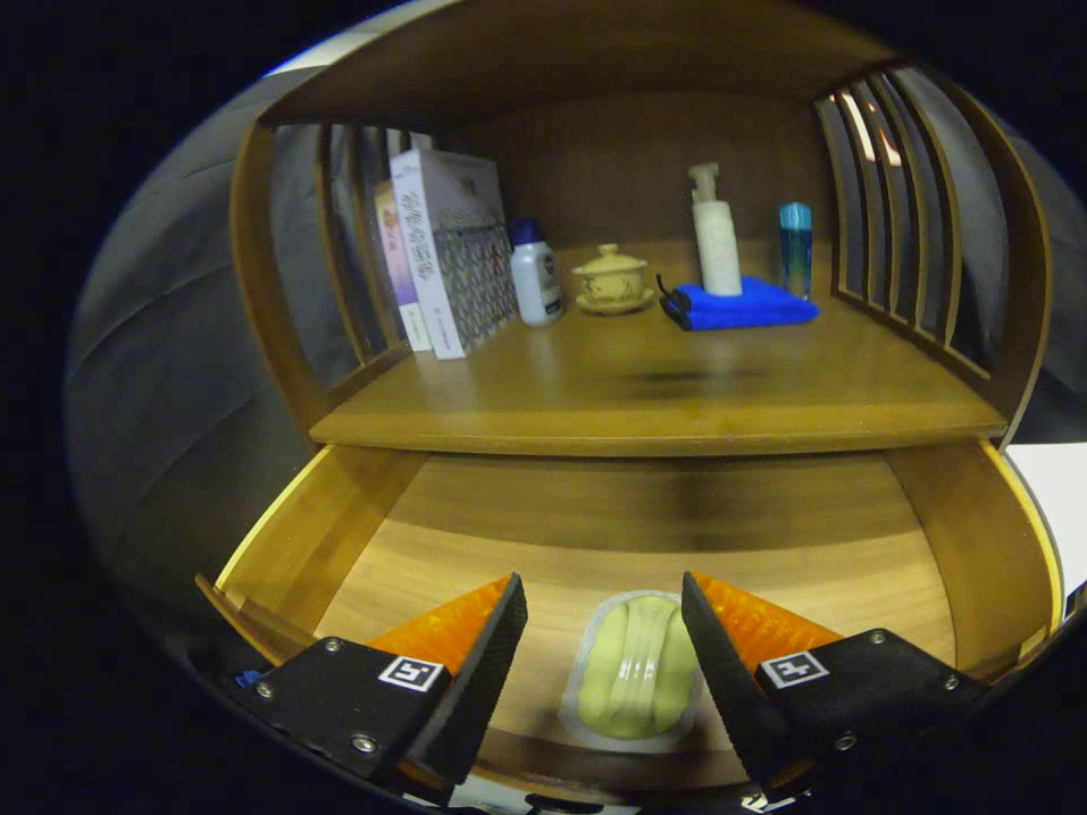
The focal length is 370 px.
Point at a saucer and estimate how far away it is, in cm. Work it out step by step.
Pixel: (615, 308)
Edges: (578, 305), (653, 300)
Size in the image = √((653 − 578)² + (305 − 300)²) = 75 px
True size ≈ 8.0 cm
Depth = focal length × true size ÷ size in the image = 370 × 8.0 ÷ 75 = 39.5 cm
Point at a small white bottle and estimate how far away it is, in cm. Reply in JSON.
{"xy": [535, 272], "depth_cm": 34.1}
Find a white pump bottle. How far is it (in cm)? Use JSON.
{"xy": [713, 233], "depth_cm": 33.3}
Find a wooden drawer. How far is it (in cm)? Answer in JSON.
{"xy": [317, 534], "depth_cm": 22.3}
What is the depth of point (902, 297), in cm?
24.8
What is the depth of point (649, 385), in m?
0.233
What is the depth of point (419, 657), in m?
0.074
